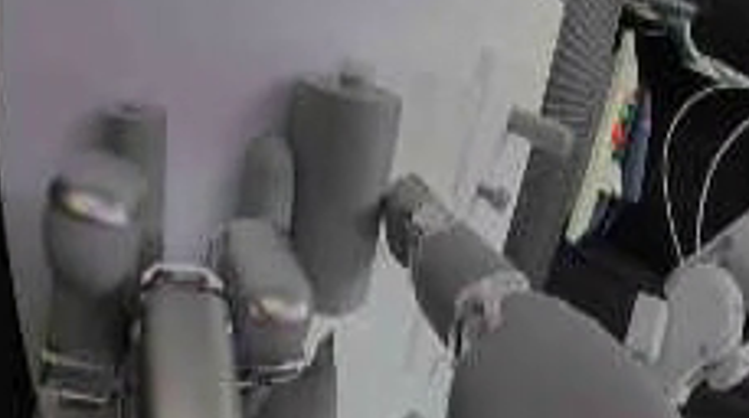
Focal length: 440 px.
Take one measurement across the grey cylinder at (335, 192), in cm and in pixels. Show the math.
Real span ≈ 2.6 cm
Edge pixels: (296, 192), (384, 192)
Apparent span = 384 - 296 = 88 px
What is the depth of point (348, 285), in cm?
13.5
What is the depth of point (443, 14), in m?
0.180
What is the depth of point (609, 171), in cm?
143.3
